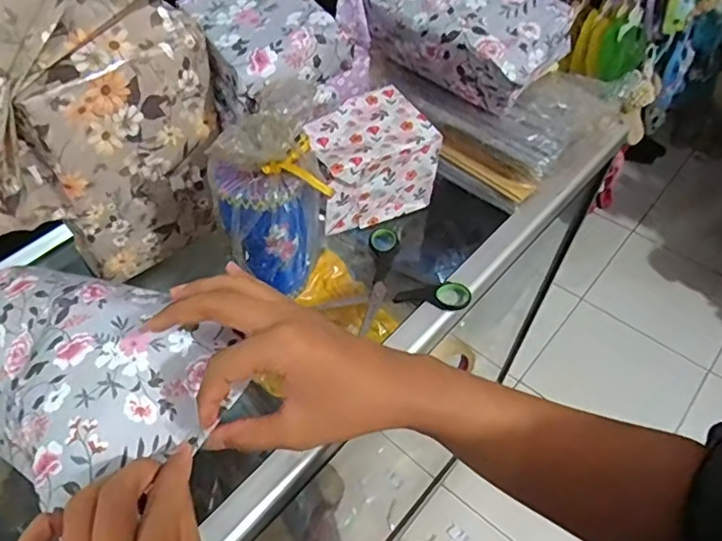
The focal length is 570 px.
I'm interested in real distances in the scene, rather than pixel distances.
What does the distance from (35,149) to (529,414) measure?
415mm

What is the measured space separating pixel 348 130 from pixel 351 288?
0.243 meters

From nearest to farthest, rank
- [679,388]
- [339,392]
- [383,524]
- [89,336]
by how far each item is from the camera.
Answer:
[339,392], [89,336], [383,524], [679,388]

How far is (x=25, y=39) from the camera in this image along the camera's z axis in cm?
38.2

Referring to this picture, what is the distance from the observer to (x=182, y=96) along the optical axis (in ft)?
1.552

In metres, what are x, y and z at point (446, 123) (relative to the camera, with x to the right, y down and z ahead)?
(0.095, -0.166, 0.653)

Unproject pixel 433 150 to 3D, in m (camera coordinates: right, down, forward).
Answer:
(0.072, -0.121, 0.584)

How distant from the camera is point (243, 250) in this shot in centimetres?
48.9

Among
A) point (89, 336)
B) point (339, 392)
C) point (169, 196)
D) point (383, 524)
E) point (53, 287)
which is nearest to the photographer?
point (339, 392)

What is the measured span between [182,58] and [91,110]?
3.38 inches

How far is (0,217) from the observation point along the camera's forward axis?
44.0 cm

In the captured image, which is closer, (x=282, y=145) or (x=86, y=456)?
(x=86, y=456)

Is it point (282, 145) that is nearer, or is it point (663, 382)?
point (282, 145)

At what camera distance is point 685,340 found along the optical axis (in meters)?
1.771

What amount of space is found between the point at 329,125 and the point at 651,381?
4.948ft

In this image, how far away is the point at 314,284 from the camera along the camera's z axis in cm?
78.4

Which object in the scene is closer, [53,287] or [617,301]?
[53,287]

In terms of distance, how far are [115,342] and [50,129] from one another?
0.168 meters

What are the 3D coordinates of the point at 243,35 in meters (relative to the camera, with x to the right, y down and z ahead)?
(-0.100, -0.200, 0.478)

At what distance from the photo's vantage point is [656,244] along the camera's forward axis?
77.95 inches

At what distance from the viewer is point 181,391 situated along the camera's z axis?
37.4 cm

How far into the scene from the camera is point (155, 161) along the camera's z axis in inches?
19.42

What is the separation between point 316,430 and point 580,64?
131.1 cm
